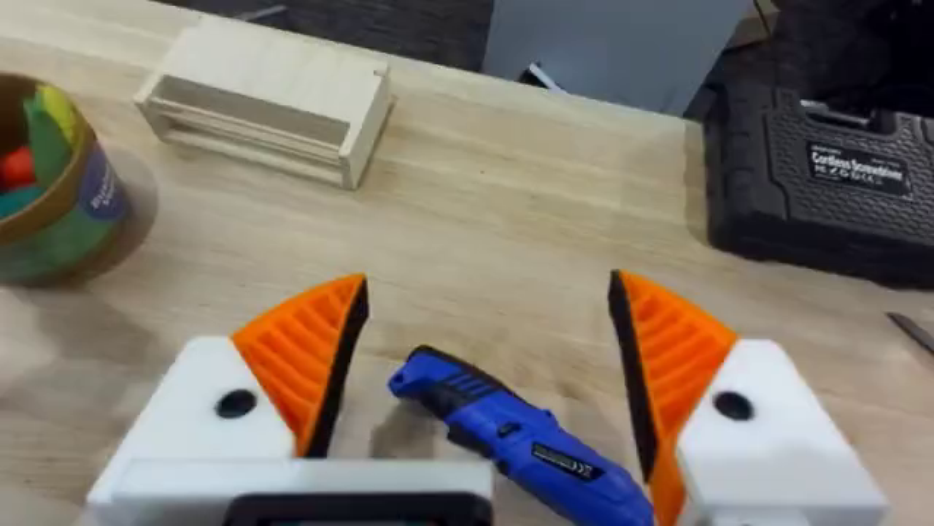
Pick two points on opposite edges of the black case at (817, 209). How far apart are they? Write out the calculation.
Real size: about 14.4 cm
Edge pixels: (807, 265), (836, 116)
Apparent size = sqrt((836 - 807)^2 + (265 - 116)^2) = 152 px
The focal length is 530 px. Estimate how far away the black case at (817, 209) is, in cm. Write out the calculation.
Depth = focal length * real size / apparent size = 530 * 14.4 / 152 = 50.2 cm
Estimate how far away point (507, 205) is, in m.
0.49
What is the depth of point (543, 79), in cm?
157.8
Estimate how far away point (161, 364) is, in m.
0.40
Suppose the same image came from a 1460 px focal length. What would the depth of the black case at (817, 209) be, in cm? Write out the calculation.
Depth = focal length * real size / apparent size = 1460 * 14.4 / 152 = 138.3 cm
